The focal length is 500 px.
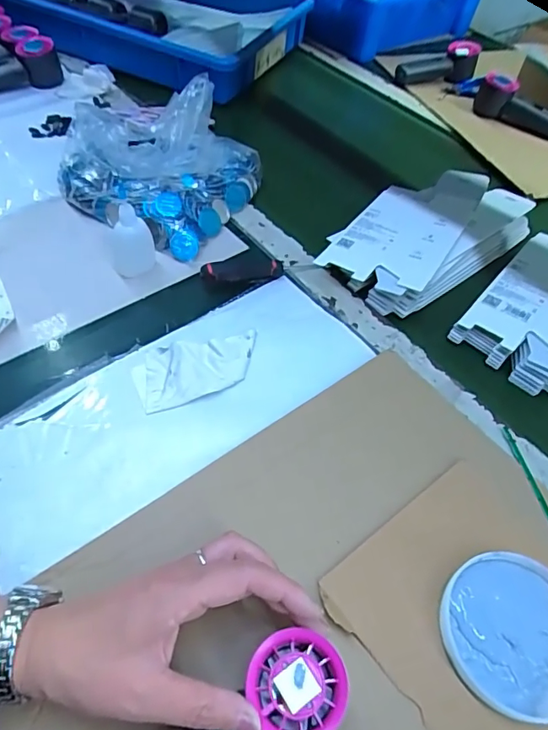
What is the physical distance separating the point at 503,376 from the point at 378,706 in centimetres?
33.0

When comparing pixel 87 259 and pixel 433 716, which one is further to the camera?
pixel 87 259

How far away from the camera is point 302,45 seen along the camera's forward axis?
38.72 inches

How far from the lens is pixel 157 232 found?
58.1 centimetres

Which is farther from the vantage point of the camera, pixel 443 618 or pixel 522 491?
pixel 522 491

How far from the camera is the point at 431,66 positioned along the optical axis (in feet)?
2.996

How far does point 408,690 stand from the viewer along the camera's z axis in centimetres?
32.5

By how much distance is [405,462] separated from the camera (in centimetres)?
42.5

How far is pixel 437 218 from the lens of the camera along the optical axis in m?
0.617

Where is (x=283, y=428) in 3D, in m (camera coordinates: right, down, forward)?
(0.008, 0.055, 0.434)

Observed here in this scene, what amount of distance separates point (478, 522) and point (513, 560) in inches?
1.56

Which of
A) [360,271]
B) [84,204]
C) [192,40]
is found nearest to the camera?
[360,271]

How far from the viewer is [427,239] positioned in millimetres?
581

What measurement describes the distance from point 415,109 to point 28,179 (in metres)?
0.661

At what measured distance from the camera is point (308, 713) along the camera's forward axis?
27.4 centimetres

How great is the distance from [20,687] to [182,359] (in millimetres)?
281

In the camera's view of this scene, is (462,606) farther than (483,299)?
No

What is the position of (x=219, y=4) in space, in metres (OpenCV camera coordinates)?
(-0.115, -0.760, 1.052)

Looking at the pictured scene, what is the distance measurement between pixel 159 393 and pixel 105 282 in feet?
0.546

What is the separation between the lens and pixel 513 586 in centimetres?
35.6

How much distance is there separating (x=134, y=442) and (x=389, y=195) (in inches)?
18.06

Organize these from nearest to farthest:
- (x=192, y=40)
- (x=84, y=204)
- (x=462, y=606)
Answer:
(x=462, y=606), (x=84, y=204), (x=192, y=40)

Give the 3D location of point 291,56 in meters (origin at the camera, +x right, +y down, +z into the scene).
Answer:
(0.033, -0.598, 0.966)
